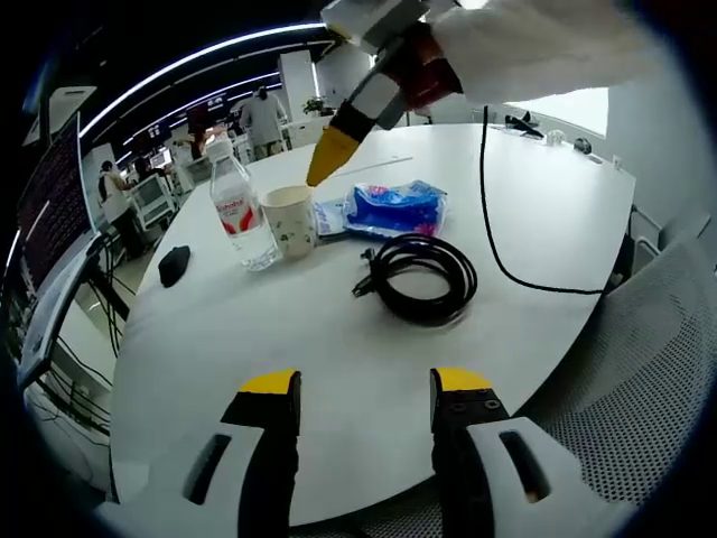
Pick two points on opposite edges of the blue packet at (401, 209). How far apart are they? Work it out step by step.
Real size ≈ 14.2 cm
Endpoints: (343, 212), (445, 207)
Size in pixels = sqrt((445 - 343)^2 + (212 - 207)^2) = 102 px
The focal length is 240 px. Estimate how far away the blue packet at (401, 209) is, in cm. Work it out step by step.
Distance from the camera = focal length * real size / size in pixels = 240 * 14.2 / 102 = 33.4 cm
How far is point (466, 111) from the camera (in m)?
1.41
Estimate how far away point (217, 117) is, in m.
2.17
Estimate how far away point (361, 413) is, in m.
0.15
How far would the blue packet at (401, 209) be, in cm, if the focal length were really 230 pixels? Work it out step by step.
Distance from the camera = focal length * real size / size in pixels = 230 * 14.2 / 102 = 32.0 cm
